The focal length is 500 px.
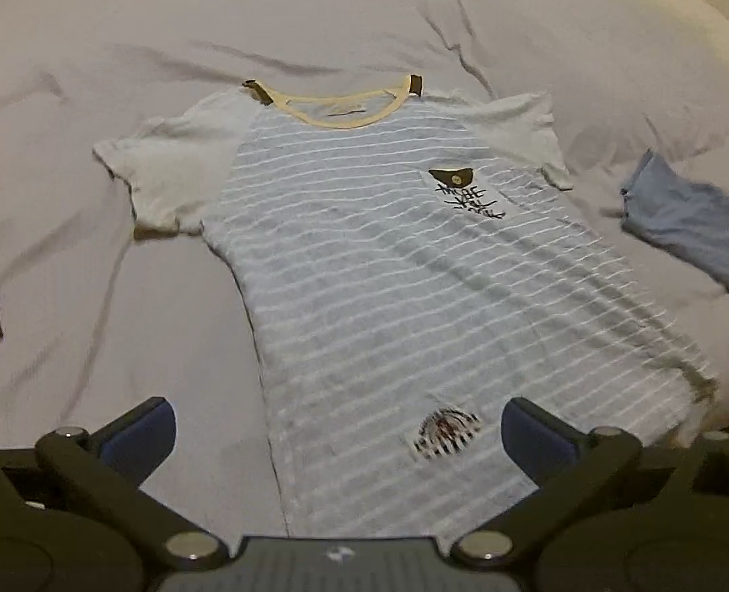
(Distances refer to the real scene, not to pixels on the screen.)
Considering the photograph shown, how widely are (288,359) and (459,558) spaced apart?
1.312 feet

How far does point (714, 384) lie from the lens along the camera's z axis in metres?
0.518

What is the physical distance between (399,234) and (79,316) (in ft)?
1.162

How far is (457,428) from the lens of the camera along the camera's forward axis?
1.436 ft

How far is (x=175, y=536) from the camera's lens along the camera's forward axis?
0.063 metres

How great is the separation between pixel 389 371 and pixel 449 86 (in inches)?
22.07

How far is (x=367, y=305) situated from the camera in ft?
1.645

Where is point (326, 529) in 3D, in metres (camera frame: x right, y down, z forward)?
(-0.030, 0.186, 0.369)

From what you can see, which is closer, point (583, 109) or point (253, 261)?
point (253, 261)

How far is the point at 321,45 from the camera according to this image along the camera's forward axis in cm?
80.2

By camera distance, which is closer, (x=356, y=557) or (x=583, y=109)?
(x=356, y=557)

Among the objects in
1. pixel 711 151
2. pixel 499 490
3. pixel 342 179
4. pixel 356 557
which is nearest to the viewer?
pixel 356 557

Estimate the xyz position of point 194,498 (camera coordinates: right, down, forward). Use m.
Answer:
(-0.136, 0.163, 0.364)

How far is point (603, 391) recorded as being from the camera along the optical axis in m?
0.487

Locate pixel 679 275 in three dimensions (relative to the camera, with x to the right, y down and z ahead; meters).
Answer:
(0.470, -0.031, 0.640)

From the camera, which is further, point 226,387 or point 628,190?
point 628,190

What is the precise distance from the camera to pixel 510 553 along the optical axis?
0.198ft

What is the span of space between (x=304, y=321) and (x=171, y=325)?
0.129 m

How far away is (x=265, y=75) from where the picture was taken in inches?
28.50

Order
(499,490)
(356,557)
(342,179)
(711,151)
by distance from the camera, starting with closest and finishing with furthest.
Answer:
(356,557)
(499,490)
(342,179)
(711,151)

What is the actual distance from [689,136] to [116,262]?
1046mm

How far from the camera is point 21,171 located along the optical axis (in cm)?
52.8

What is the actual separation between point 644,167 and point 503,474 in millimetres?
635
